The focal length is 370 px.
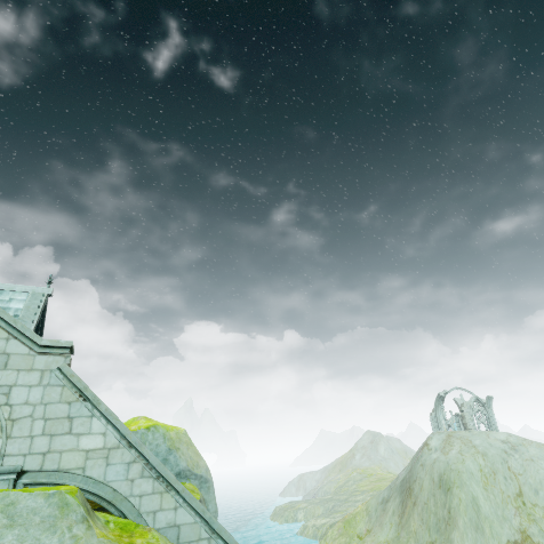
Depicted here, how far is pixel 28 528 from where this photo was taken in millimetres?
6597

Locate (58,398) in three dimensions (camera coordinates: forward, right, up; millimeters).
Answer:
(9549, -5180, -3182)

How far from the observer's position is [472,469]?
83.6 feet

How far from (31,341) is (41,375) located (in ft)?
2.99

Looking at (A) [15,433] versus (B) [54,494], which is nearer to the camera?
(B) [54,494]

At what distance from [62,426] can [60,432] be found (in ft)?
0.43

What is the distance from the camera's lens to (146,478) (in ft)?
30.8

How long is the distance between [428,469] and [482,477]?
13.7ft

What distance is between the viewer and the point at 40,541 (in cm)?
652

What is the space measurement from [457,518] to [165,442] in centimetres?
2279

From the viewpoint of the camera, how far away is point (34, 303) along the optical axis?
2068 cm

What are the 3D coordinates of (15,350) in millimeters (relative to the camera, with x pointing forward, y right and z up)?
(9711, -6246, -1996)

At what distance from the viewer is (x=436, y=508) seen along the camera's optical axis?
2557 centimetres

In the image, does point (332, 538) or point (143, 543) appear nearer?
point (143, 543)

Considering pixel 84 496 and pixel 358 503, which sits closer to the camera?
pixel 84 496

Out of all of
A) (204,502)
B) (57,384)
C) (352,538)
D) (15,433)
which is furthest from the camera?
(352,538)

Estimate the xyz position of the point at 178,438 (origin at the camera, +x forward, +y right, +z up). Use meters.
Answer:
(13.99, -3.39, -6.34)

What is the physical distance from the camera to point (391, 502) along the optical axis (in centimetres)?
3050

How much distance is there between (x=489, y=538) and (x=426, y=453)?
24.3 ft

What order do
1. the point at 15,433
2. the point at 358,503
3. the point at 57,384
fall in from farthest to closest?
the point at 358,503
the point at 57,384
the point at 15,433

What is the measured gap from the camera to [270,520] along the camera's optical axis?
51.7 m

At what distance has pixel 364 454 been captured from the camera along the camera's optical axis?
74438 mm

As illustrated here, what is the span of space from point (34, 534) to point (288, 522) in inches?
2021
